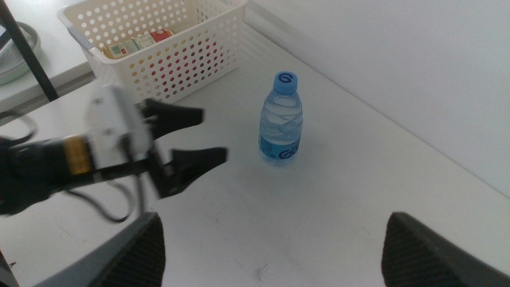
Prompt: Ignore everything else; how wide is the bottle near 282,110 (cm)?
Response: 6.0 centimetres or so.

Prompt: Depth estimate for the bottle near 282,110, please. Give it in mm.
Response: The camera is 493 millimetres from the bottle near 282,110.

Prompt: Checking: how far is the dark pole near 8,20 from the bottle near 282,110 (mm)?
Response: Best guess: 434 millimetres.

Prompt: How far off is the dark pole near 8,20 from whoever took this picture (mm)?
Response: Maybe 541 millimetres.

